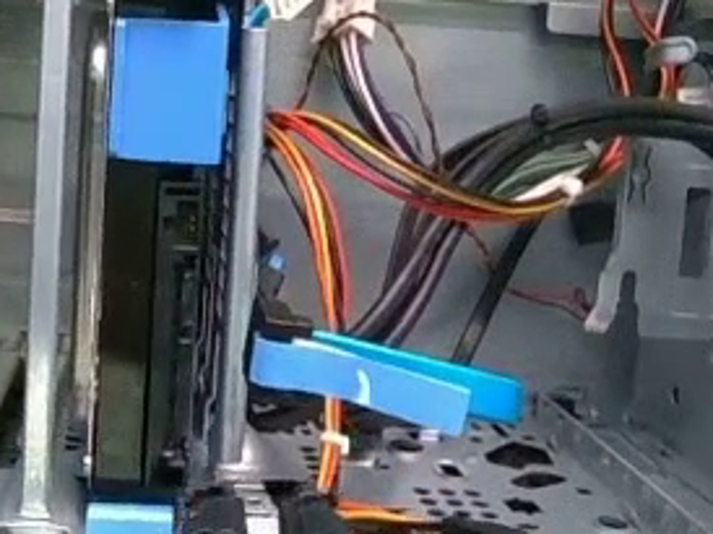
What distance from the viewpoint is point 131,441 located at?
0.20m

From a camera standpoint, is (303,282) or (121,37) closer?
(121,37)

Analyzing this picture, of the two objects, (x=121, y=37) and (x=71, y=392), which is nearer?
(x=121, y=37)

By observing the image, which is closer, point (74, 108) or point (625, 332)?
point (74, 108)

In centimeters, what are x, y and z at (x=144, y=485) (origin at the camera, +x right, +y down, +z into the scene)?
(-4.2, 4.3, 20.4)

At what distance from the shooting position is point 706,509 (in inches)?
12.33

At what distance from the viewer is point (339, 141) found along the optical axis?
0.978 feet

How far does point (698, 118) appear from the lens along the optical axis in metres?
0.28

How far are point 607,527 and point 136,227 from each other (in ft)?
0.52

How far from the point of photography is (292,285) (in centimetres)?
35.2

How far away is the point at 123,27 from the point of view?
0.18m

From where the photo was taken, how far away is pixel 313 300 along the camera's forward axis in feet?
1.17

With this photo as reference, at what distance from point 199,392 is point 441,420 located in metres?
0.05

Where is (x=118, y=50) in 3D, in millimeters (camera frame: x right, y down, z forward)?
(-43, -39, 182)

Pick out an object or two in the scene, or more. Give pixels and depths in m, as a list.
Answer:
- disk (144,313): 0.198 m

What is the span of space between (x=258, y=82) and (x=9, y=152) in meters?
0.16

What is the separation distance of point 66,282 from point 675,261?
0.20m

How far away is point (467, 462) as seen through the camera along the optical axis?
1.057ft
